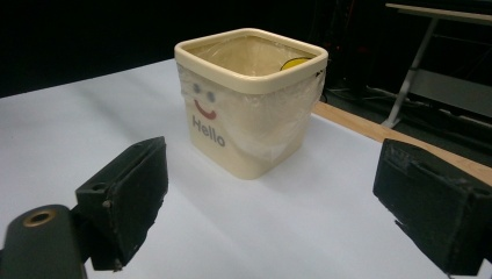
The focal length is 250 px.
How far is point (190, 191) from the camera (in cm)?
32.2
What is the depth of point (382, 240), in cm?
27.7
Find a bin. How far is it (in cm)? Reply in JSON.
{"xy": [252, 113], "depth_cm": 26.8}
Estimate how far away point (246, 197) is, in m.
0.319
